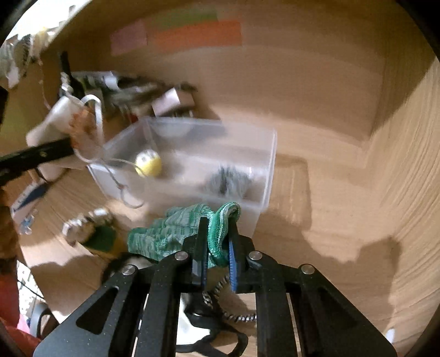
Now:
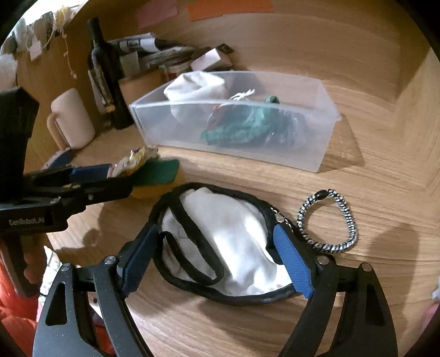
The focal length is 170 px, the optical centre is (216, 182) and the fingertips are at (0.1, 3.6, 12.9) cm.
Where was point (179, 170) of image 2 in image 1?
[115, 242]
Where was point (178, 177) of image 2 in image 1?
[114, 248]
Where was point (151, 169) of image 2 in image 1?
[99, 235]
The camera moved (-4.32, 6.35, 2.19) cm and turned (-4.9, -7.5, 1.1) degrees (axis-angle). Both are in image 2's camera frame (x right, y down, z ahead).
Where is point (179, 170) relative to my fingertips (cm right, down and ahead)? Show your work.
Same point in image 1: (115, 242)
Lens distortion: too large to triangulate
Estimated depth: about 15.8 cm
Right of the camera = (x - centre x) * depth / focal length = (179 - 216) * 15.8 / 170 = -3.4 cm
Down from the camera = (y - centre y) * depth / focal length = (170 - 182) * 15.8 / 170 = -1.1 cm
From the fingertips = (right, down, depth) - fingertips = (-3.4, -1.1, 15.8) - (0.1, 3.6, 12.9) = (-3.5, -4.7, 2.9) cm
Between the fingers? no
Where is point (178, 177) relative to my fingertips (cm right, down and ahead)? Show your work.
Same point in image 1: (114, 248)
Lens distortion: too large to triangulate
Estimated depth: about 15.5 cm
Right of the camera = (x - centre x) * depth / focal length = (178 - 216) * 15.5 / 170 = -3.5 cm
Down from the camera = (y - centre y) * depth / focal length = (177 - 182) * 15.5 / 170 = -0.5 cm
From the fingertips = (right, down, depth) - fingertips = (-3.5, -0.5, 15.5) - (0.1, 3.6, 12.9) = (-3.6, -4.1, 2.6) cm
Between the fingers? no
